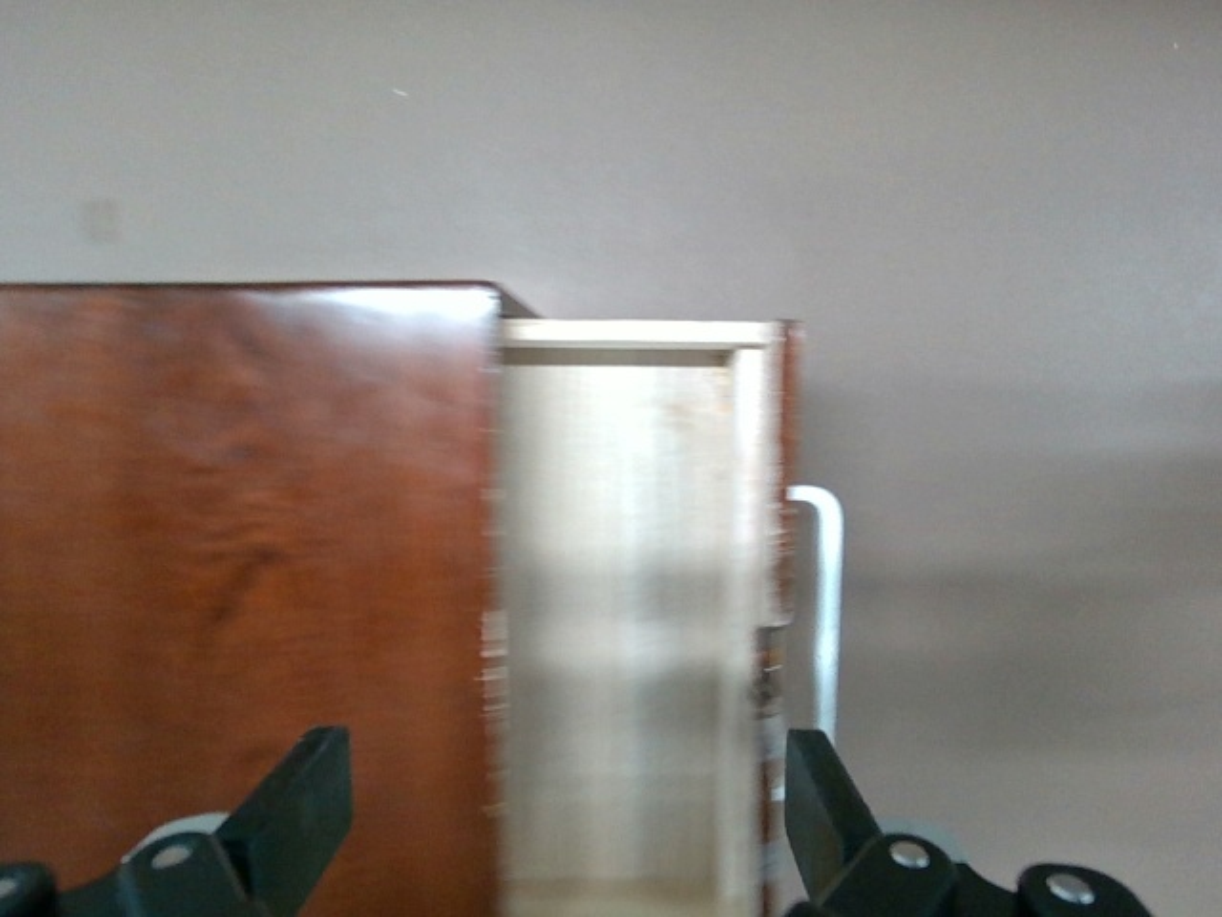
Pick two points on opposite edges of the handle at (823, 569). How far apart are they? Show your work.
True span ≈ 15.4 cm
Opposite edges: (813, 485), (838, 696)
Span in the image = √((838 − 813)² + (696 − 485)²) = 212 px
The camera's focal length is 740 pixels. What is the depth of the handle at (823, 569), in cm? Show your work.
Distance from the camera = focal length × true span / span in the image = 740 × 15.4 / 212 = 53.8 cm
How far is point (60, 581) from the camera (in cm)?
32.3
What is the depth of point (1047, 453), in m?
0.51
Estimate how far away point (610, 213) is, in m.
0.51
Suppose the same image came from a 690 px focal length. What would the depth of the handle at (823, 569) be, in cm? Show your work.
Distance from the camera = focal length × true span / span in the image = 690 × 15.4 / 212 = 50.1 cm
